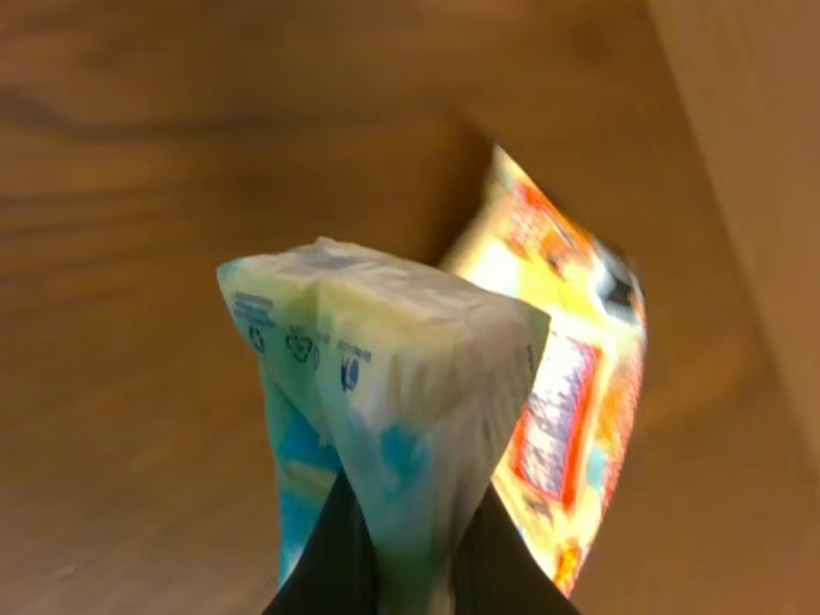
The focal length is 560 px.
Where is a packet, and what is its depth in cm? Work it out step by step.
Location: (525, 255)
Edges: (515, 163), (599, 522)
Size in pixels = √((599 - 515)² + (522 - 163)²) = 369 px
Physical size ≈ 17.5 cm
Distance from the camera = focal length · physical size / size in pixels = 560 · 17.5 / 369 = 26.6 cm
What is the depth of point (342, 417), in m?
0.07
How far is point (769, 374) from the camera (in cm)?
36.7
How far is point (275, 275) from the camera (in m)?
0.09
